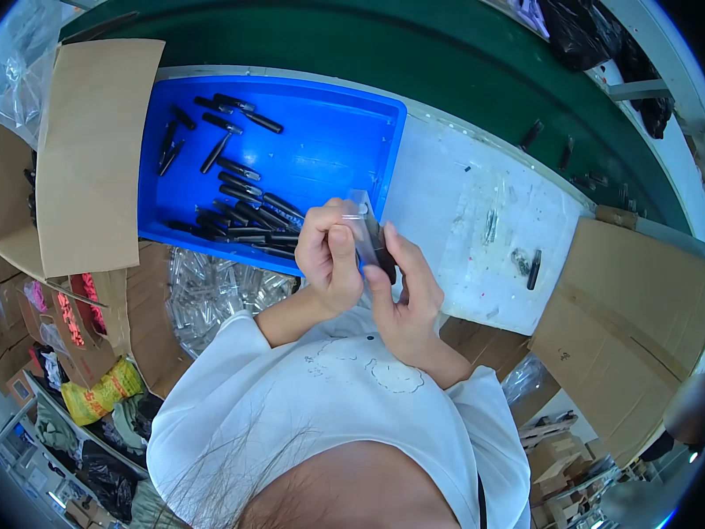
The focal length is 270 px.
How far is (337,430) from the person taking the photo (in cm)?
19.2

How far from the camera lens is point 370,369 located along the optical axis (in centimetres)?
27.2

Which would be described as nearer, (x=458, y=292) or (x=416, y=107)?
(x=416, y=107)

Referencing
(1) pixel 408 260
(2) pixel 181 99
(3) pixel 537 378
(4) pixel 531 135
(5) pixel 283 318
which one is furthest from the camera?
(3) pixel 537 378

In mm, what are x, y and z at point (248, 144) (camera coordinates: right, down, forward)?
(-214, -250, 493)

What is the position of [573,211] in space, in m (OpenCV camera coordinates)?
(0.624, -0.150, 0.558)

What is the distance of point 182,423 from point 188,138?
574 millimetres

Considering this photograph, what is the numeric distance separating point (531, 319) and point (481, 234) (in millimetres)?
324

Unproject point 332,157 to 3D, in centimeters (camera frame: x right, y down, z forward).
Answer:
(-3.9, -21.6, 51.3)

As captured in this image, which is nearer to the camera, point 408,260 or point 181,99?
point 408,260

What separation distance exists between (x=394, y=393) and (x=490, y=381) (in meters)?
0.155

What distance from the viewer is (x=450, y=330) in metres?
1.380

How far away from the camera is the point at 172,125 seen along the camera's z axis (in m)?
0.464

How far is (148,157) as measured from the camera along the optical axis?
48.7cm

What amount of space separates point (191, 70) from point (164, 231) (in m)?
0.410

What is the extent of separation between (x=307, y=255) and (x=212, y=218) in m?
0.444

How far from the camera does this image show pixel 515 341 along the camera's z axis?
0.945m

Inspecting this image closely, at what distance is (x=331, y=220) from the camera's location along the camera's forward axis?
0.176 m

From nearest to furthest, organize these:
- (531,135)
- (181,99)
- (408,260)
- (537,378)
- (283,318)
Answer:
(408,260) < (283,318) < (181,99) < (531,135) < (537,378)

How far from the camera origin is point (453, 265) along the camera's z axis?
59.5 centimetres

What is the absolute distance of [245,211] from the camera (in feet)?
1.748

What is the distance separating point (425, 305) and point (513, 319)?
0.595 meters

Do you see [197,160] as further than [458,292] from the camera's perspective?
No
